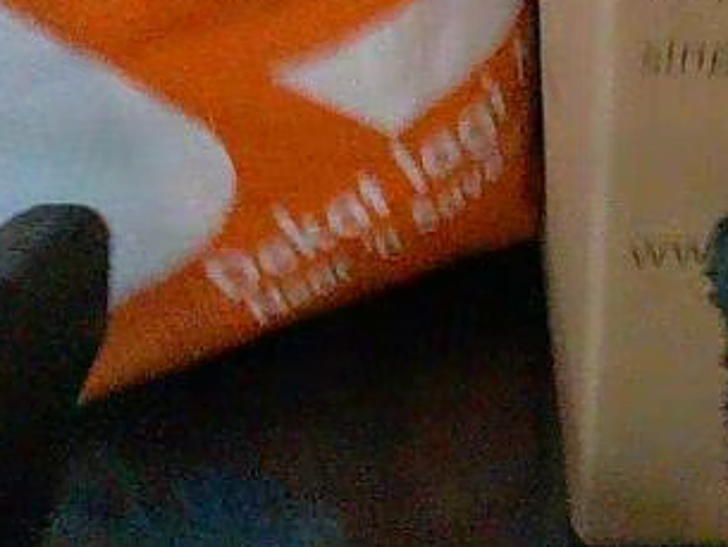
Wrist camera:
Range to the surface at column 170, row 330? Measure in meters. about 0.288 meters
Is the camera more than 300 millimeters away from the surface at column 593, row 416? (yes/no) no
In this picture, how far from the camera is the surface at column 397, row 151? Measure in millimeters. about 259 millimeters
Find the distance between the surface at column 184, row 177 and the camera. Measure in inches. about 9.6 inches
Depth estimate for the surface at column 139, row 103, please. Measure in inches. about 8.8 inches
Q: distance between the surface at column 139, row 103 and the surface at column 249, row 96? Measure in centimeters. about 2.6 centimeters
